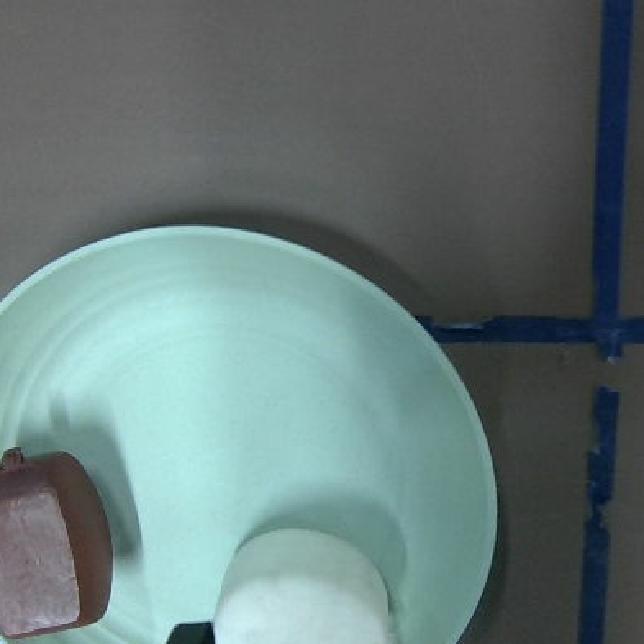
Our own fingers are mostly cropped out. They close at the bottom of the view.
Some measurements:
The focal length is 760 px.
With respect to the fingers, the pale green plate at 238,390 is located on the left.
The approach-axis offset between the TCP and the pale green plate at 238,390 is 121 millimeters.
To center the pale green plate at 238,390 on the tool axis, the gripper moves 64 millimeters to the left and 36 millimeters up.
